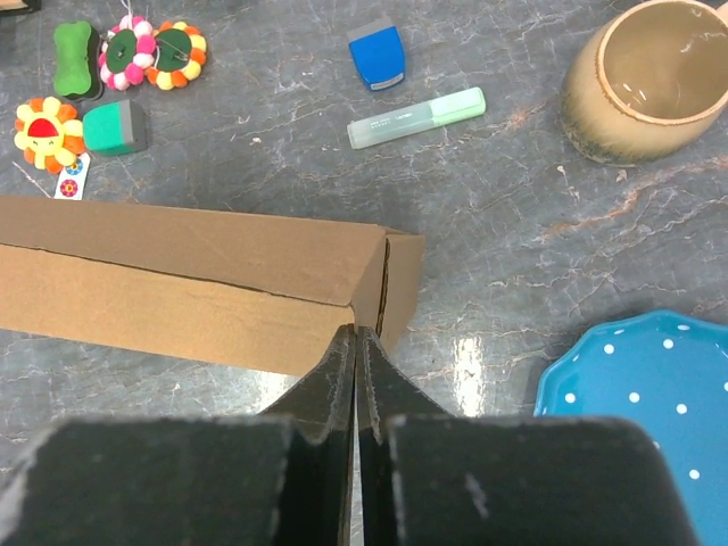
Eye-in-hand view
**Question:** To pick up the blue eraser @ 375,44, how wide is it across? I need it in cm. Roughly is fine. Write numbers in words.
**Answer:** Four centimetres

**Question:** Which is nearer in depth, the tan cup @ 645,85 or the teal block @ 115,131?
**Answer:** The tan cup

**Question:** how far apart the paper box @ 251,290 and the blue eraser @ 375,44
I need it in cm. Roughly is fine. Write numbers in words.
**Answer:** Twenty-nine centimetres

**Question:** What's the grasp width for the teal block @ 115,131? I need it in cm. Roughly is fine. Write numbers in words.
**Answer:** Six centimetres

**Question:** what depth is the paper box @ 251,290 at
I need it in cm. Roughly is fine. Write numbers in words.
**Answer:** Seventeen centimetres

